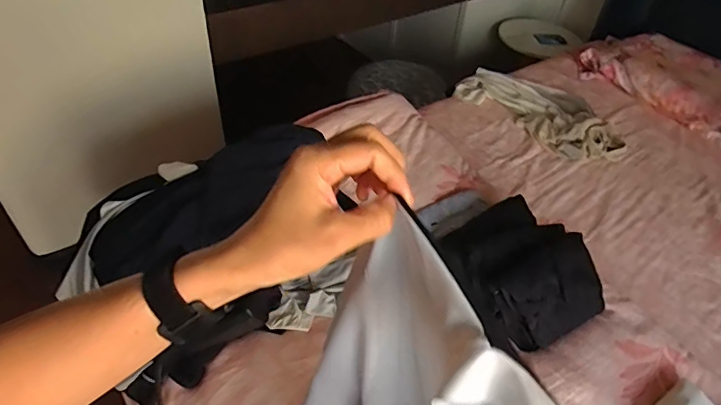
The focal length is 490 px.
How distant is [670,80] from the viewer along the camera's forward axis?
5.692 ft

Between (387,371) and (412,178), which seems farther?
(412,178)

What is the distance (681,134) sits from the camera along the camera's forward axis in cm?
169.6

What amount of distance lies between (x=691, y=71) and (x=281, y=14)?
1.582 metres

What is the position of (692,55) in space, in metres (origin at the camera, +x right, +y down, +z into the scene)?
(1.287, -0.572, 1.902)

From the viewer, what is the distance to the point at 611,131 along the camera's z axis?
5.046 feet

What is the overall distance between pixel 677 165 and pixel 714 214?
8.88 inches

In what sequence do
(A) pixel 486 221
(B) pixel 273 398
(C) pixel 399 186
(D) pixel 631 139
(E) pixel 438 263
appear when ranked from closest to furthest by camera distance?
(E) pixel 438 263 < (C) pixel 399 186 < (B) pixel 273 398 < (A) pixel 486 221 < (D) pixel 631 139

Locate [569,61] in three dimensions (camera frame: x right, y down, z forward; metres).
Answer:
(0.841, -0.568, 1.975)

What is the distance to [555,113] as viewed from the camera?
1.610m

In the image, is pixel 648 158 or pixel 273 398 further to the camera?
pixel 648 158

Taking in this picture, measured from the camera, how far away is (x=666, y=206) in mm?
1365

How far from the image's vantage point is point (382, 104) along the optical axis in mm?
1372

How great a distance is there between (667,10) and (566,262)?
182.1 cm

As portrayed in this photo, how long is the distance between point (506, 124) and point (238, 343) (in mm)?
1111

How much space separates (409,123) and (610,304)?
2.208 feet

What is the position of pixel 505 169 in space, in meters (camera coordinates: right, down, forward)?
(0.432, -0.097, 1.457)

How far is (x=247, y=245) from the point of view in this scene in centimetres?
31.2

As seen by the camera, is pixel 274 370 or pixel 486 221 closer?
pixel 274 370

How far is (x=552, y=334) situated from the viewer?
927mm

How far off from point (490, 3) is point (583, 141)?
1.380m

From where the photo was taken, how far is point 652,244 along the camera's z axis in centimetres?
125.8

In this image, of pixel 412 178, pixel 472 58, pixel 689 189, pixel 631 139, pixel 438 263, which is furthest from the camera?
pixel 472 58
